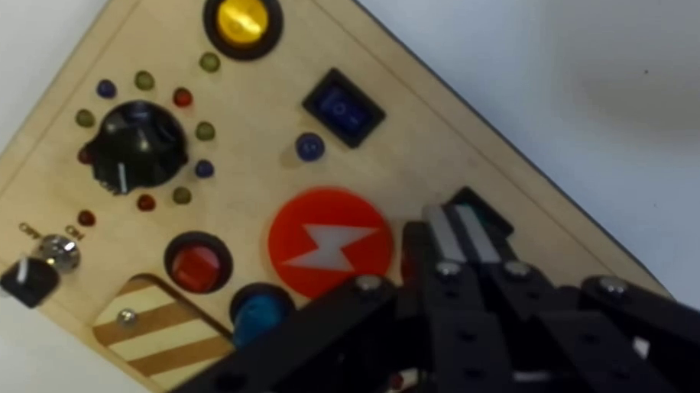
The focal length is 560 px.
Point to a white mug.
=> not in frame
Locate a black switch with one point.
=> (x=494, y=216)
Can you see the red disc?
=> yes
Locate the board and estimate the distance from the camera (cm).
=> (x=251, y=114), 16.5 cm
